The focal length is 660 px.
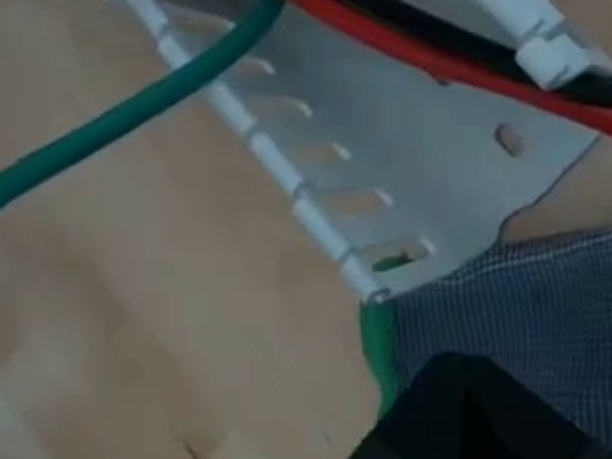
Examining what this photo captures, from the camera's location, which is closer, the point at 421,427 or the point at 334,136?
the point at 421,427

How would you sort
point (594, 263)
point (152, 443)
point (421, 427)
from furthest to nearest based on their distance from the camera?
point (152, 443), point (594, 263), point (421, 427)

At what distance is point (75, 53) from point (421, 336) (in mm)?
150

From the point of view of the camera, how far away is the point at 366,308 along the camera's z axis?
0.16 meters

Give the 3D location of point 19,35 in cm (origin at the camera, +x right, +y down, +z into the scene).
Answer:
(-9.7, -6.6, 24.4)

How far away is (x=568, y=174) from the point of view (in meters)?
0.13

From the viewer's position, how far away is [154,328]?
0.22 meters

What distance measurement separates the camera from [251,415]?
19.4cm

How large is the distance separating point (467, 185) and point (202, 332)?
3.89 inches

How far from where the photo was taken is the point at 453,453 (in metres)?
0.07

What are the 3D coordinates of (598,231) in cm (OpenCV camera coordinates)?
(5.8, 0.0, 12.2)

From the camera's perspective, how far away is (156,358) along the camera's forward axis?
0.22 meters

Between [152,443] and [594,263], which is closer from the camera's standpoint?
[594,263]

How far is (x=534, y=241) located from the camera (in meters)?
0.13

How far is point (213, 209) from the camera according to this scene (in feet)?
0.64

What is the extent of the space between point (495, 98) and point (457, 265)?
37 mm

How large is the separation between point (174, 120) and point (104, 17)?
0.141 feet

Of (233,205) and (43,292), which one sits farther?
(43,292)

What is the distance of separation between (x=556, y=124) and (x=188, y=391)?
0.14 metres

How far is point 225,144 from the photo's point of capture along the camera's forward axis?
0.19 m

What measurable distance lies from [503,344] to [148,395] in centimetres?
13.3

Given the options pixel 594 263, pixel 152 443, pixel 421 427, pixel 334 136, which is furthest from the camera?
pixel 152 443

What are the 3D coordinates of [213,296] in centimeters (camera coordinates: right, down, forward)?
(-2.7, 2.0, 19.9)
